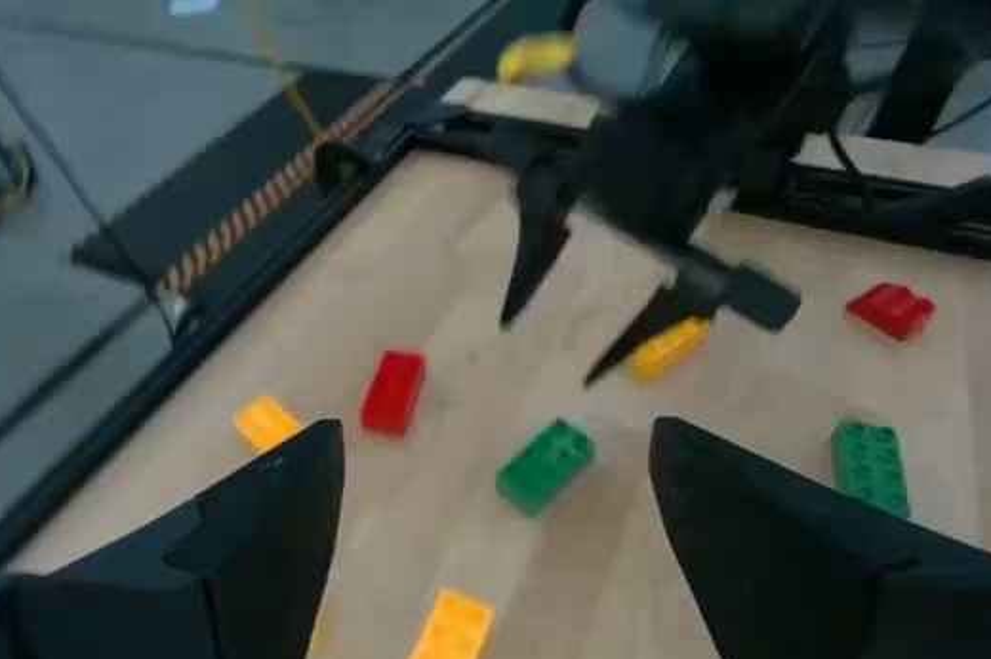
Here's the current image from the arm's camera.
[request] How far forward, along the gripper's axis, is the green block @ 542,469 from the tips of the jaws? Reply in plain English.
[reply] Estimated 25.1 cm.
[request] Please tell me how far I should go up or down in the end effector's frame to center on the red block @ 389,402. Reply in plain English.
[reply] For the arm to point straight at the red block @ 389,402, its up/down shift in the gripper's frame is 13.4 cm down.
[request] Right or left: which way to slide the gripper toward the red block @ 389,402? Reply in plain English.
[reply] Easy: left.
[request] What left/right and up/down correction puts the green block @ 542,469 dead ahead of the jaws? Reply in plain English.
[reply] Slide 5.5 cm to the right and 15.4 cm down.
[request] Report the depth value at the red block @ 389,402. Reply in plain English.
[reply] Its depth is about 44.6 cm.
